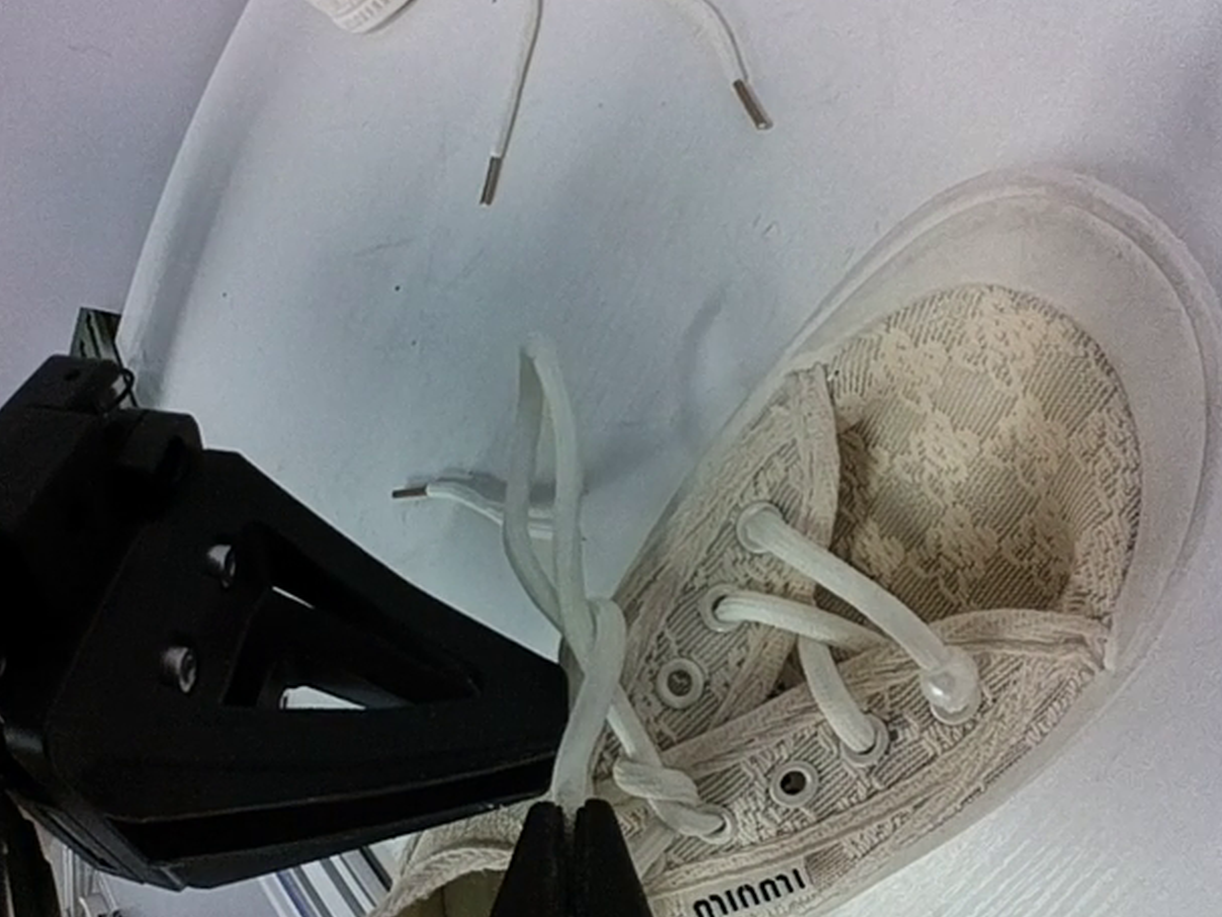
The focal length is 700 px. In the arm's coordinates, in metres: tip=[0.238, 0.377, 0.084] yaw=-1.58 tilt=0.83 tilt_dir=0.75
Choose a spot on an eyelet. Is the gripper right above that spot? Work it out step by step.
Eyelet: pixel (680, 683)
Spot straight below the gripper: (675, 776)
Gap right in the picture ≈ -0.001 m
Gap up in the picture ≈ 0.016 m
Picture right, in the arm's axes = (cos(yaw), sin(yaw)) = (cos(-1.58), sin(-1.58)) = (-0.009, -1.000)
Picture up, in the arm's axes = (-sin(yaw), cos(yaw)) = (1.000, -0.009)
Move = gap right * picture right + gap up * picture up = -0.001 * (-0.009, -1.000) + 0.016 * (1.000, -0.009) = (0.016, 0.001) m
Target = tip + move = (0.238, 0.377) + (0.016, 0.001) = (0.254, 0.378) m
Length of the move = sqrt(0.016^2 + 0.001^2) = 0.016 m
Lined up (within 0.02 m)? 0.016 < 0.02, so yes
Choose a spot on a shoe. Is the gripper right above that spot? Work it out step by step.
Shoe: pixel (978, 632)
Spot straight below the gripper: (675, 776)
Gap right in the picture ≈ 0.050 m
Gap up in the picture ≈ 0.025 m
Picture right, in the arm's axes = (cos(yaw), sin(yaw)) = (cos(-1.58), sin(-1.58)) = (-0.009, -1.000)
Picture up, in the arm's axes = (-sin(yaw), cos(yaw)) = (1.000, -0.009)
Move = gap right * picture right + gap up * picture up = 0.050 * (-0.009, -1.000) + 0.025 * (1.000, -0.009) = (0.025, -0.050) m
Target = tip + move = (0.238, 0.377) + (0.025, -0.050) = (0.263, 0.327) m
Length of the move = sqrt(0.025^2 + (-0.050)^2) = 0.056 m
Lined up (within 0.02 m)? 0.056 >= 0.02, so no
